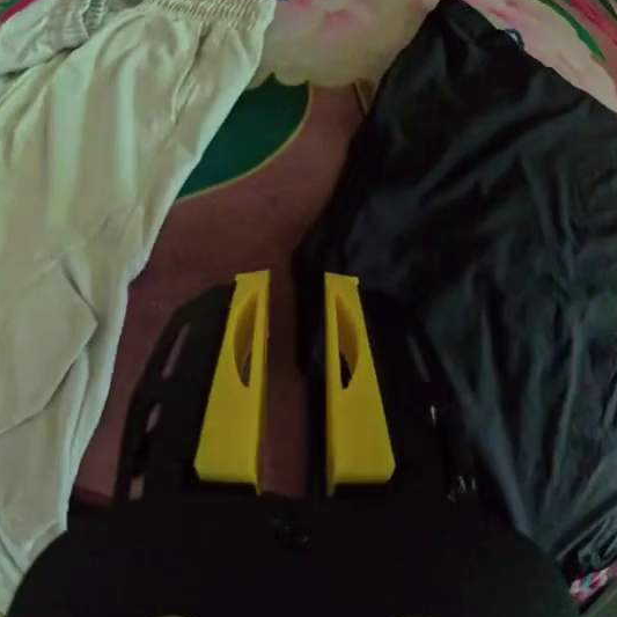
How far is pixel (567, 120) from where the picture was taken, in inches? 9.9 in.
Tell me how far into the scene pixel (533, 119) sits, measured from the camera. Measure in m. 0.243 m.
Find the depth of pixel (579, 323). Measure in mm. 210 mm.
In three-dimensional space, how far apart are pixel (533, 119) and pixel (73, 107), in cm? 42.4 cm.
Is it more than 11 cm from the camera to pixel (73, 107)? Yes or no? Yes.
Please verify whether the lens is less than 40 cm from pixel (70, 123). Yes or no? Yes.
